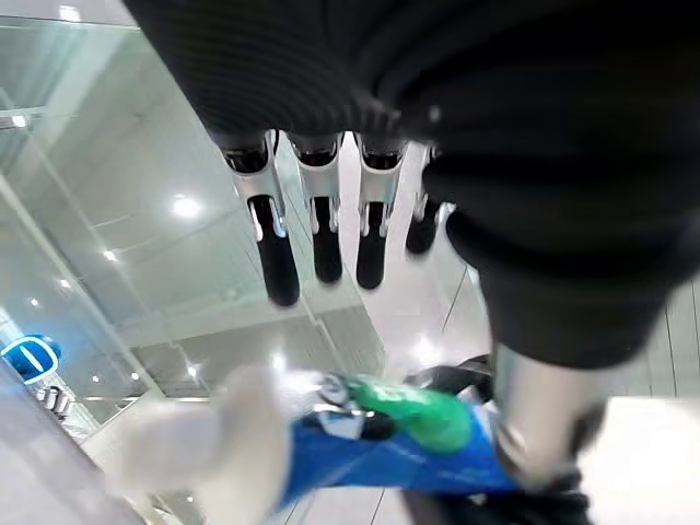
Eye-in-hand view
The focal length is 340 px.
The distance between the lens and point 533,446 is 13.0 cm.
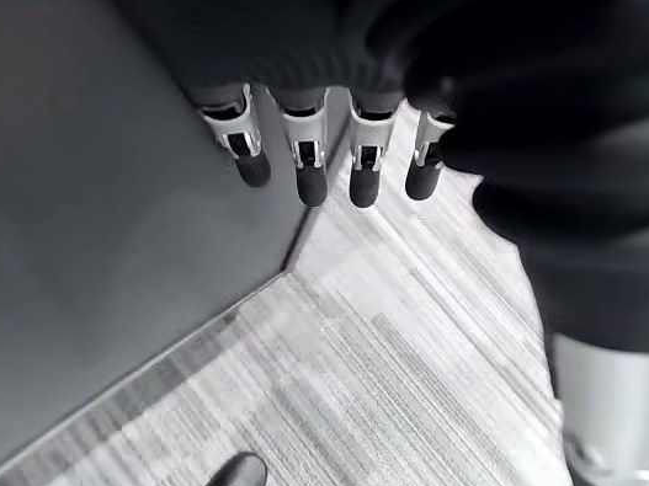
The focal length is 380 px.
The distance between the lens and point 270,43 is 8.7 cm.
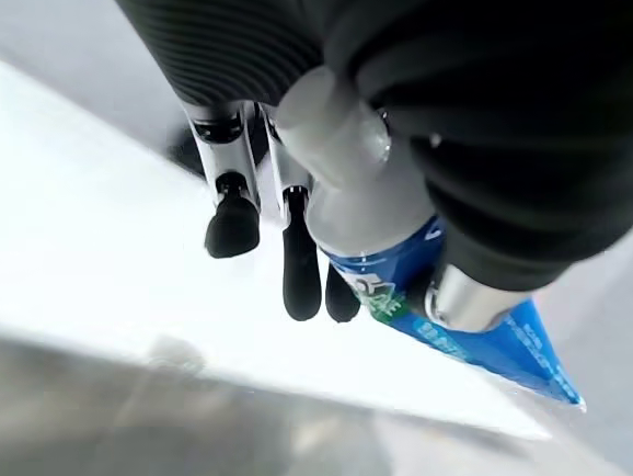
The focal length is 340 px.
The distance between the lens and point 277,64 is 6.7 cm.
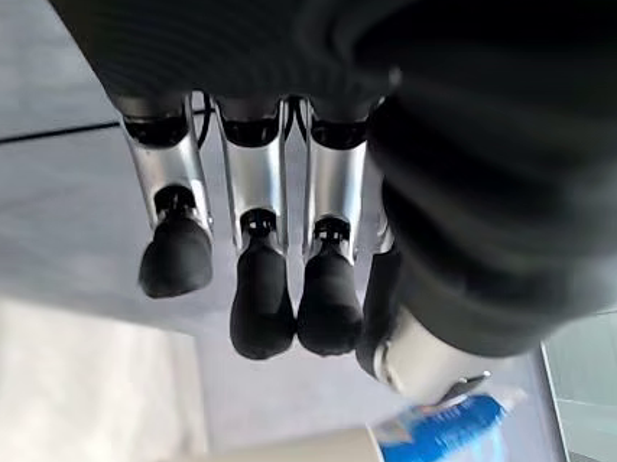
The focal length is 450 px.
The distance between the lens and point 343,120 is 12.3 cm.
